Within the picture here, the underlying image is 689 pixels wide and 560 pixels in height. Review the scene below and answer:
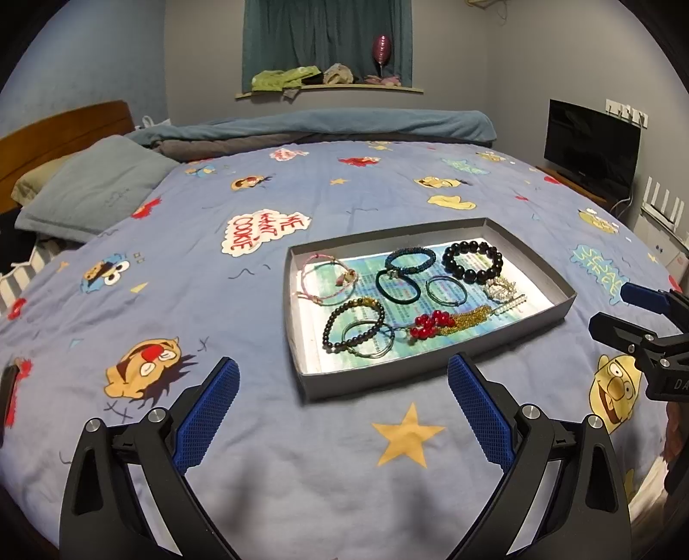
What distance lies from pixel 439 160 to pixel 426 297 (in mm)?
698

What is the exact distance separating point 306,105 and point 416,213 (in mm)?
2035

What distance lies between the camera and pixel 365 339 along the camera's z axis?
0.772 ft

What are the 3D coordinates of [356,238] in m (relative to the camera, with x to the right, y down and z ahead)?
(0.015, -0.059, 0.333)

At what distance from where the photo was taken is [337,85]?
1802mm

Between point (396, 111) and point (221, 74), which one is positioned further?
point (221, 74)

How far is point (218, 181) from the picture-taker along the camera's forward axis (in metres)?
0.675

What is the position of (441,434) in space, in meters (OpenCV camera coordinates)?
(0.072, 0.111, 0.164)

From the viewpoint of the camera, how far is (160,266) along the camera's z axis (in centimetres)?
34.8

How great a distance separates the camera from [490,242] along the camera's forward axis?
0.351 meters

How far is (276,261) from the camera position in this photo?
345 millimetres

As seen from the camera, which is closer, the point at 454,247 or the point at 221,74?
the point at 454,247

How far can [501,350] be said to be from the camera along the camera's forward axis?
211 mm

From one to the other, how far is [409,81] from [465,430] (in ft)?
8.454

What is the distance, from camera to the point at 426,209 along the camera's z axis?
45.8cm

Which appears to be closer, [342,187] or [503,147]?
[342,187]

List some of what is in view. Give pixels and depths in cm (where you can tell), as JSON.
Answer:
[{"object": "shallow grey box", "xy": [435, 362], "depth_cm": 19.3}, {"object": "dark hair tie", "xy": [398, 287]}, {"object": "black bead bracelet", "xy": [473, 261]}, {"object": "dark screen", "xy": [592, 142]}, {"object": "folded blue blanket", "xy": [327, 125], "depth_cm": 103.0}, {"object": "teal beaded bracelet", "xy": [408, 259]}]

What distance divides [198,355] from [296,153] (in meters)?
0.860
